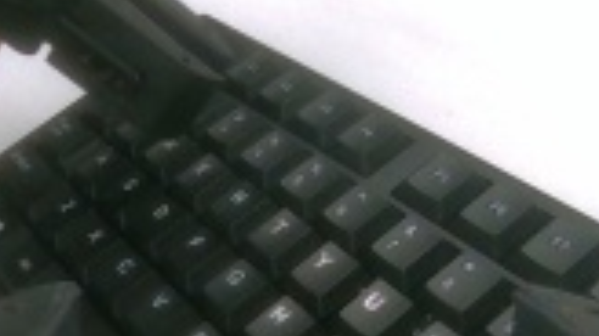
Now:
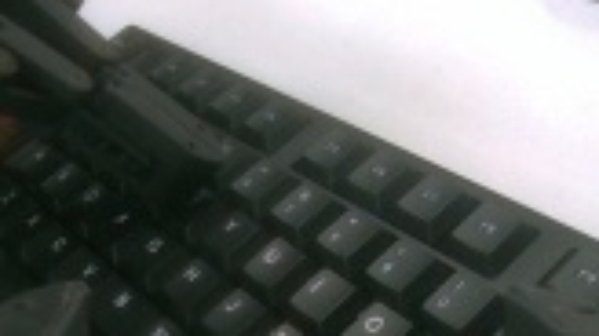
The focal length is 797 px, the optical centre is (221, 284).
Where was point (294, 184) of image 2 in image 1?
[396, 215]
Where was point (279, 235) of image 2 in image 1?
[378, 274]
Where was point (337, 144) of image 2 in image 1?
[447, 171]
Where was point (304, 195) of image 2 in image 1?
[410, 230]
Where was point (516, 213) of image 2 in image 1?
out of view
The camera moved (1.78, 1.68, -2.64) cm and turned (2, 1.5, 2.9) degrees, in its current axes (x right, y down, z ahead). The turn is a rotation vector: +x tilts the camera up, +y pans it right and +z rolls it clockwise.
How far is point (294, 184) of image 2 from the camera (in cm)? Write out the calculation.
Match in image 1: (396, 215)
Lens distortion: small
Without the rotation = (396, 215) rotated by (-2, -1.5, -2.9) degrees = (371, 235)
Shift in x = 371 - 294 = 77 px
Pixels from centre = 371 - 221 = 150 px
Depth = (focal length * move right - pixels from centre * move ahead) / shift = (797 * 1.78 - 150 * (-2.64)) / 77 = (1418.66 - (-396)) / 77 = 1814.66 / 77 = 23.6 cm
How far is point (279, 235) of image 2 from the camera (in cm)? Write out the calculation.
Match in image 1: (378, 274)
Lens distortion: small
Without the rotation = (378, 274) rotated by (-2, -1.5, -2.9) degrees = (356, 294)
Shift in x = 356 - 279 = 77 px
Pixels from centre = 356 - 221 = 135 px
Depth = (focal length * move right - pixels from centre * move ahead) / shift = (797 * 1.78 - 135 * (-2.64)) / 77 = (1418.66 - (-356.4)) / 77 = 1775.06 / 77 = 23.1 cm
